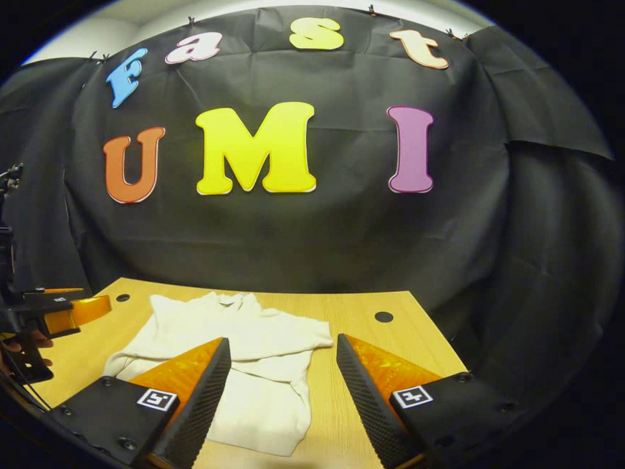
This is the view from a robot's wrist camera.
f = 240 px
Where along the depth axis is the cream-white garment at [246, 358], counting from the camera? (Unit: centimeters) -> Approx. 37.4cm.
For this photo, is the point at [348, 108] or the point at [393, 358] closer to the camera? -> The point at [393, 358].
How far does the camera sit from the point at [284, 233]? (Unit: centimeters) -> Approx. 67.8cm.
